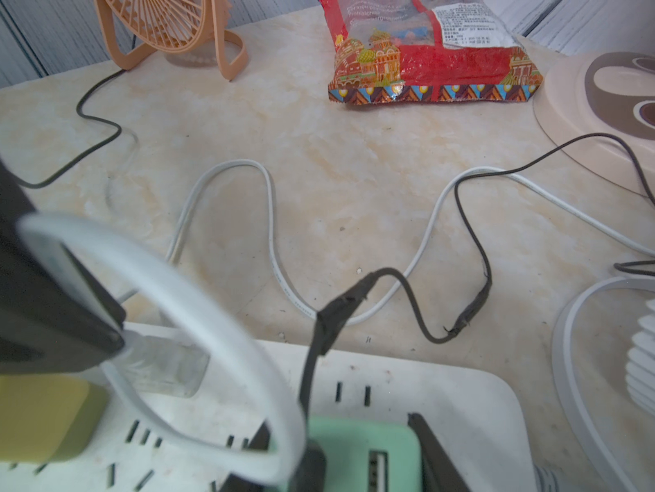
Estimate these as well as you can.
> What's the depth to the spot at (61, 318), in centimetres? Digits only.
6.4
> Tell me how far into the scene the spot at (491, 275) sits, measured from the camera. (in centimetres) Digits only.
16.9
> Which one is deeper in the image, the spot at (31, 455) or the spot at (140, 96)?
spot at (140, 96)
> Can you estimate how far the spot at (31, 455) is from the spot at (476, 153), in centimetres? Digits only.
30.9
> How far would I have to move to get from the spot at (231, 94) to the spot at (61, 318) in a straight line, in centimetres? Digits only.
29.3
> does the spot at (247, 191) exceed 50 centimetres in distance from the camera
no
